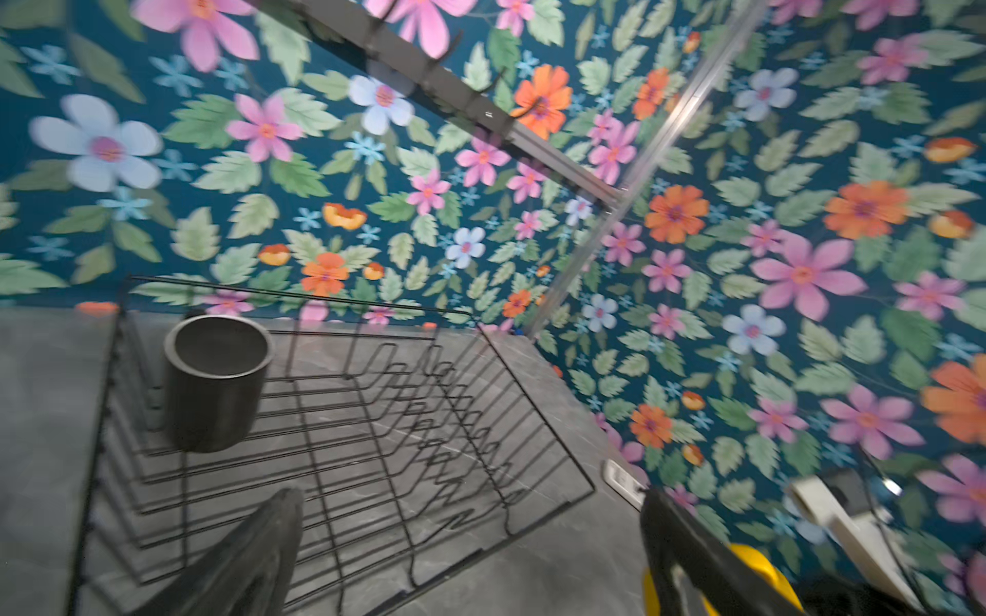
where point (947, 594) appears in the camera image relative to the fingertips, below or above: below
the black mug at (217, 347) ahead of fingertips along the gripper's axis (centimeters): 20.6
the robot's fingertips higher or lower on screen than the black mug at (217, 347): lower
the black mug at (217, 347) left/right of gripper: left
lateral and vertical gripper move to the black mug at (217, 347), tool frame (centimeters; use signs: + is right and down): (-22.8, 7.9)
